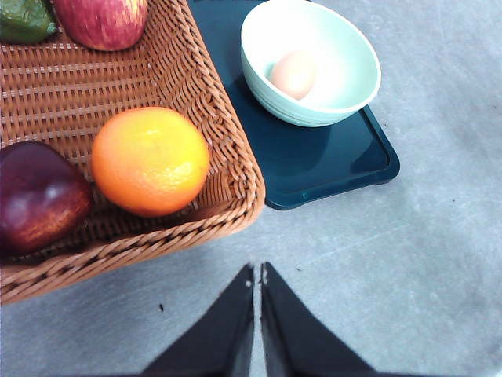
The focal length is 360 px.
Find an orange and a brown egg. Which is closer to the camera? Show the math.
Orange: pixel (150, 155), depth: about 22.3 cm
Brown egg: pixel (293, 75), depth: about 36.1 cm
Depths: 22.3 < 36.1
Closer to the camera: orange
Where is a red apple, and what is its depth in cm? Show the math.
Position in the image: (45, 199)
Edges: (45, 144), (45, 245)
Size in pixels = 245 - 144 = 101 px
True size: about 5.8 cm
Depth = focal length * true size / size in pixels = 360 * 5.8 / 101 = 20.7 cm
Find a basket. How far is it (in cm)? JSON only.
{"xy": [63, 88], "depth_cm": 29.1}
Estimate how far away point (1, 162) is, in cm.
19.5
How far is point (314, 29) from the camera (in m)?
0.382
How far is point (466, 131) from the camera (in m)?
0.445
